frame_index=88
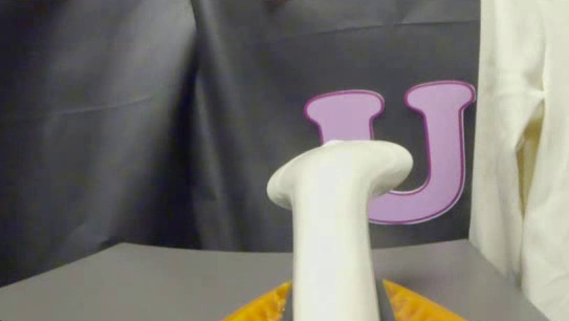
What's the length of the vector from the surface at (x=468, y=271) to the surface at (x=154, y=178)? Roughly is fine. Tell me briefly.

That's roughly 490 mm.

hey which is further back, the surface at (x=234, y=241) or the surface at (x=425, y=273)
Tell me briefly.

The surface at (x=234, y=241) is the more distant one.

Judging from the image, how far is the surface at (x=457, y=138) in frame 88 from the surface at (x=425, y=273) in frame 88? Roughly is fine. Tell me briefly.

Roughly 325 mm in a straight line.

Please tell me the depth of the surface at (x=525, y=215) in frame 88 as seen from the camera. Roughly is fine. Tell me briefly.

It's 231 mm away.

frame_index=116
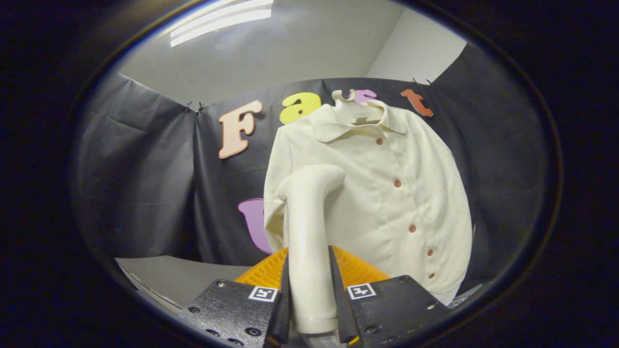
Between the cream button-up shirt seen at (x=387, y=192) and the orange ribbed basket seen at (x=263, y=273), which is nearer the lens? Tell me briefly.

Pretty sure it's the orange ribbed basket.

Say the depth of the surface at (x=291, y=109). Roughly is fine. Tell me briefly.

725 mm, roughly.

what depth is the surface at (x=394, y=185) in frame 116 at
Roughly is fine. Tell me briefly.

Estimated at 257 mm.

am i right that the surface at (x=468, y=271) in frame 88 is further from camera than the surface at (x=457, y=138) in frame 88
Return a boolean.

false

